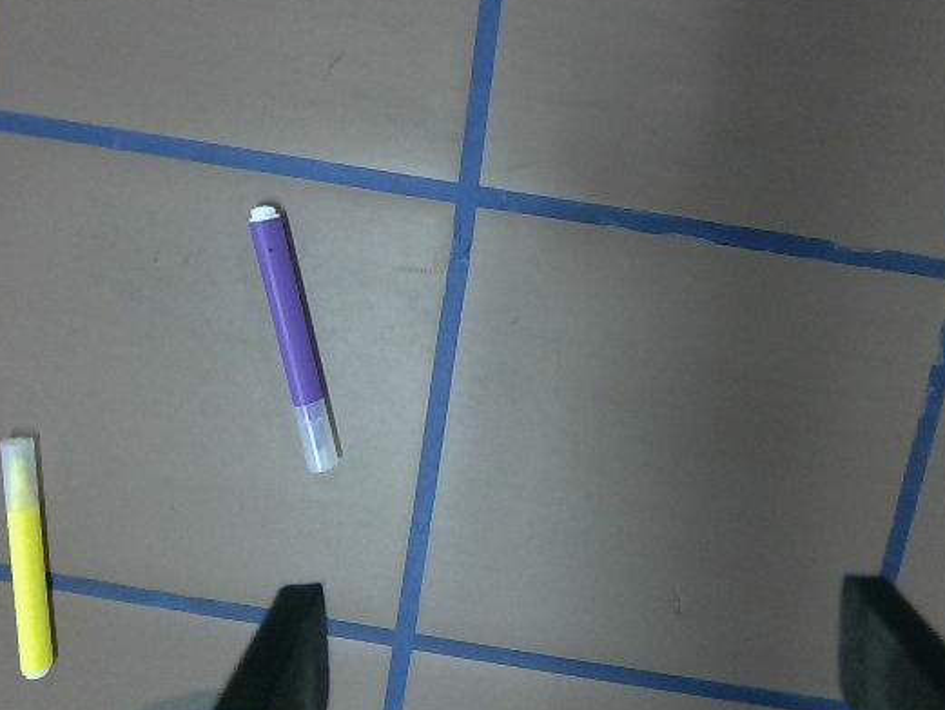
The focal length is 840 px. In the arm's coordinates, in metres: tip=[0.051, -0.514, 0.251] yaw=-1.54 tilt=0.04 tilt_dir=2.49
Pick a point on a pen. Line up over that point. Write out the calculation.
Pen: at (267, 227)
Going straight down, the gripper lands at: (556, 334)
Gap right in the image ≈ -0.135 m
Gap up in the image ≈ 0.056 m
Image right, in the arm's axes = (cos(yaw), sin(yaw)) = (cos(-1.54), sin(-1.54)) = (0.031, -1.000)
Image up, in the arm's axes = (-sin(yaw), cos(yaw)) = (1.000, 0.031)
Move = gap right × image right + gap up × image up = -0.135 × (0.031, -1.000) + 0.056 × (1.000, 0.031) = (0.052, 0.137) m
Target = tip + move = (0.051, -0.514) + (0.052, 0.137) = (0.103, -0.377) m
Distance to move = √(0.052² + 0.137²) = 0.147 m
Lined up to begin with (within 0.02 m)? 0.147 ≥ 0.02, so no
